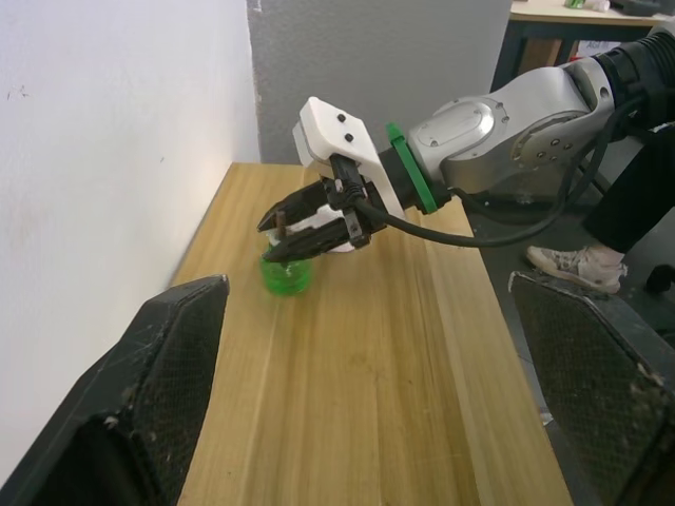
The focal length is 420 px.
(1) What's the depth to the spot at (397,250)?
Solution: About 39.9 cm
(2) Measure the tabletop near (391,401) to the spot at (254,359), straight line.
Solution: About 10.2 cm
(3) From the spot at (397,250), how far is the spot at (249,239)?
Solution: About 14.4 cm
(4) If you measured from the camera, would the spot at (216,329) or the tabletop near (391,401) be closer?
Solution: The spot at (216,329)
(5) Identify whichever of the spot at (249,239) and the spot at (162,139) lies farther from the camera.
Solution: The spot at (249,239)
